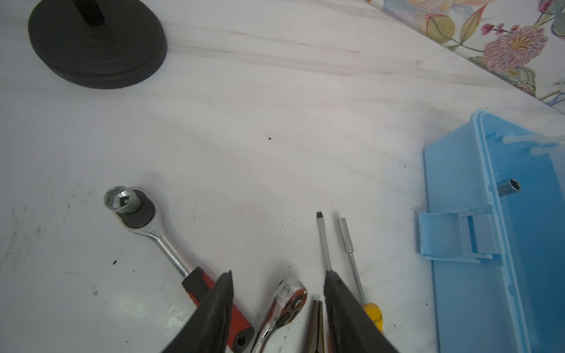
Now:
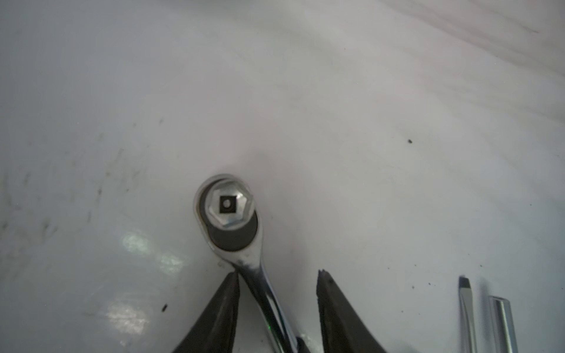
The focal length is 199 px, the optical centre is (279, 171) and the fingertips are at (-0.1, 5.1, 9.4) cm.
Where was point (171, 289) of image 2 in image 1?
[118, 251]
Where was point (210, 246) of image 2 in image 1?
[126, 227]
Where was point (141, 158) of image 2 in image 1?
[91, 184]
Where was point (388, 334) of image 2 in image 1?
[266, 255]
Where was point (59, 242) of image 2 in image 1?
[47, 237]
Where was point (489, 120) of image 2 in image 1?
[328, 114]
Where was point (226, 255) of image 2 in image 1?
[135, 230]
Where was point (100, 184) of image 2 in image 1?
[68, 202]
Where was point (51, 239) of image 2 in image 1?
[42, 236]
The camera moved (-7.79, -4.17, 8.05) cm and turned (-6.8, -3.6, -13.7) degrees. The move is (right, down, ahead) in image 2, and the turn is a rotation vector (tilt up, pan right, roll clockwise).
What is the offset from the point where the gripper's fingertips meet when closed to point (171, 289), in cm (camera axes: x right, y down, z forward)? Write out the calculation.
Same point in image 1: (118, 251)
Lens distortion: small
Without the rotation = (118, 251) rotated by (6.8, 3.6, 13.7) degrees = (131, 186)
Shift in y = 186 - 289 = -103 px
Pixels from centre = 186 - 171 = 15 px
Depth = (focal length * move down - pixels from centre * move ahead) / shift = (199 * (-4.17) - 15 * 8.05) / (-103) = (-829.83 - 120.75) / (-103) = -950.58 / (-103) = 9.2 cm
Right of the camera ≈ -5.0 cm
Down from the camera ≈ 5.1 cm
Offset = (right, down, depth) - fingertips = (-5.0, 5.1, 9.2) - (-0.1, 5.1, 9.4) = (-4.9, 0.0, -0.2) cm
Would the fingertips close on that exact spot? maybe
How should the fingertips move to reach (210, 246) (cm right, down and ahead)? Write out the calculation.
Same point in image 1: (126, 227)
Lens distortion: small
Without the rotation = (126, 227) rotated by (6.8, 3.6, 13.7) degrees = (141, 167)
Shift in y = 167 - 246 = -79 px
Pixels from centre = 167 - 171 = -4 px
Depth = (focal length * move down - pixels from centre * move ahead) / shift = (199 * (-4.17) - (-4) * 8.05) / (-79) = (-829.83 - (-32.2)) / (-79) = -797.63 / (-79) = 10.1 cm
Right of the camera ≈ -3.5 cm
Down from the camera ≈ 3.6 cm
Offset = (right, down, depth) - fingertips = (-3.5, 3.6, 10.1) - (-0.1, 5.1, 9.4) = (-3.4, -1.5, 0.7) cm
Would the fingertips close on that exact spot? maybe
